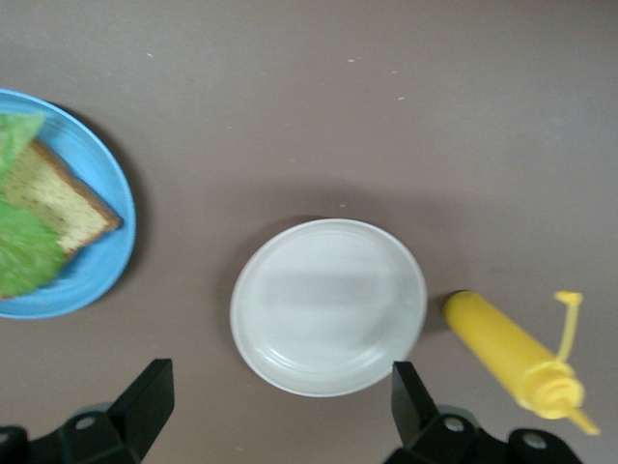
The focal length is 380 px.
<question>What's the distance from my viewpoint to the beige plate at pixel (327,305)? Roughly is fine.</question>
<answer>40 cm</answer>
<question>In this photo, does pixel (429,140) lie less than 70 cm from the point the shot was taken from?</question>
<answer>Yes</answer>
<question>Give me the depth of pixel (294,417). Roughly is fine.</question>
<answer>44 cm</answer>
